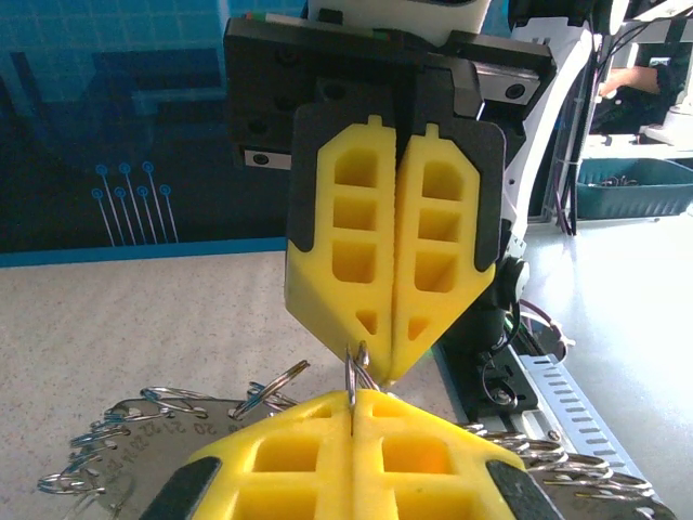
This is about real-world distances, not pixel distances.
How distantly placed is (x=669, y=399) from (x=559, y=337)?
110 millimetres

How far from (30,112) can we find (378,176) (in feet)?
2.368

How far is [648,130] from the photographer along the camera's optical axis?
112.6cm

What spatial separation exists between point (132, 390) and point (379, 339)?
1.350ft

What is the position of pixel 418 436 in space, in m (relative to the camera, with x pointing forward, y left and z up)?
(0.071, -0.012, -0.030)

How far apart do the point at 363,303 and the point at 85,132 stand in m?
0.698

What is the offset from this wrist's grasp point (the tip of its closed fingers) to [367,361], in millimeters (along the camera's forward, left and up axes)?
(5, -4, 11)

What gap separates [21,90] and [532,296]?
77.0 cm

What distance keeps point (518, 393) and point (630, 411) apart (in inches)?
4.06

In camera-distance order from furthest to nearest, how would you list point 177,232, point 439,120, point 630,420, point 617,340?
point 177,232 → point 617,340 → point 630,420 → point 439,120

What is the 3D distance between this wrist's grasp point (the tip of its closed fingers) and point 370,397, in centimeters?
1.1

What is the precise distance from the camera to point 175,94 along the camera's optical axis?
2.026ft

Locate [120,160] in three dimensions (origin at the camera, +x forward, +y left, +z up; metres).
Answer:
(0.659, 0.355, 0.155)

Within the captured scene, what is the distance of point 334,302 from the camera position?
0.329 ft

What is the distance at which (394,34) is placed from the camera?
12.5 centimetres

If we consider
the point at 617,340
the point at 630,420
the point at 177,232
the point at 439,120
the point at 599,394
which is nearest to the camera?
the point at 439,120

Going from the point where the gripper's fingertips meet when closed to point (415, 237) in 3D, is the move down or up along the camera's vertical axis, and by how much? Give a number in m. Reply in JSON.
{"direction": "up", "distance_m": 0.040}

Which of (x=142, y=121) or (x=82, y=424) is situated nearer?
(x=82, y=424)

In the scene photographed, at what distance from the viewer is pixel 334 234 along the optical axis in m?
0.102

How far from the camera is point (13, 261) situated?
0.688 m

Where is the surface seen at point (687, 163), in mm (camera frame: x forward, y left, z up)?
(885, -723, 205)

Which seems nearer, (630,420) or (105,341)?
(630,420)

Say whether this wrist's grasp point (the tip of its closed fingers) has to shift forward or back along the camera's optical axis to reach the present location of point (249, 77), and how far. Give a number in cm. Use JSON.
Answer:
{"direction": "forward", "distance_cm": 2.6}

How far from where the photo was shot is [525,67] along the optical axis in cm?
13.2

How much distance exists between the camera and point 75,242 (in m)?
0.722

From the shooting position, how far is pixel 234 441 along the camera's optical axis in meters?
0.069

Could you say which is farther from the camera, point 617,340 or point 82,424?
point 617,340
